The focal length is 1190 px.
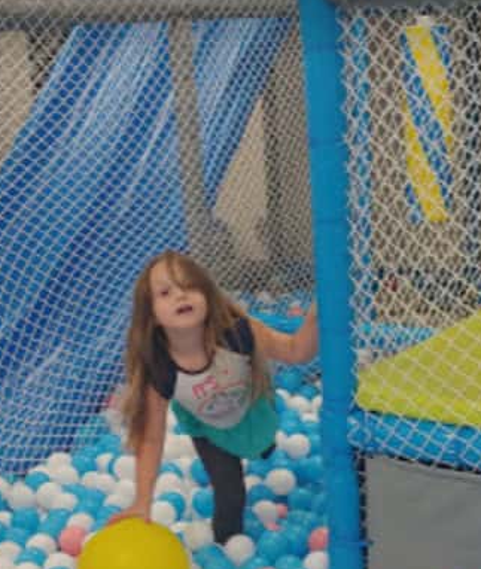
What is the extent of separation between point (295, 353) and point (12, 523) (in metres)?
1.11

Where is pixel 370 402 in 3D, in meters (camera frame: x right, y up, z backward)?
(0.28, -0.26, -2.56)

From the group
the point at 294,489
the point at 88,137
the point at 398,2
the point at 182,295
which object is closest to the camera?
the point at 398,2

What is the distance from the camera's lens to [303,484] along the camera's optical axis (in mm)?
3567

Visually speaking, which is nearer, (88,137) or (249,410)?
(249,410)

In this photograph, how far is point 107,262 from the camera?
437cm

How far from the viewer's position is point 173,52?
15.2 ft

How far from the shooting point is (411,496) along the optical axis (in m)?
2.54

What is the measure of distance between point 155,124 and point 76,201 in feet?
1.81

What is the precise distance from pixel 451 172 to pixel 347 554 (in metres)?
2.56

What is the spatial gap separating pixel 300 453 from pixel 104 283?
1.10 m

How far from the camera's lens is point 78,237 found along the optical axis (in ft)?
13.9

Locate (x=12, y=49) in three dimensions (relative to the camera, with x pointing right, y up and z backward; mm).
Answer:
(-1062, 1092, -5676)

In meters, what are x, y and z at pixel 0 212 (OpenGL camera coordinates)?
(-0.79, 0.24, -3.99)

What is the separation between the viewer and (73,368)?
13.8ft

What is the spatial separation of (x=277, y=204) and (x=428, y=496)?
3855 mm

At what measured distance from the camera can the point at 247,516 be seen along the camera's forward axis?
131 inches

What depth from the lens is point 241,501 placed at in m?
3.14

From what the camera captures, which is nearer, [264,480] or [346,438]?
[346,438]

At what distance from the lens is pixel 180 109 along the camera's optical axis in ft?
15.4

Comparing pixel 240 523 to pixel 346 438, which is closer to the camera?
pixel 346 438

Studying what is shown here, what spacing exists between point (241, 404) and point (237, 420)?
50 millimetres

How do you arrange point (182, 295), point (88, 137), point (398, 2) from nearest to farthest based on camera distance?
point (398, 2) → point (182, 295) → point (88, 137)
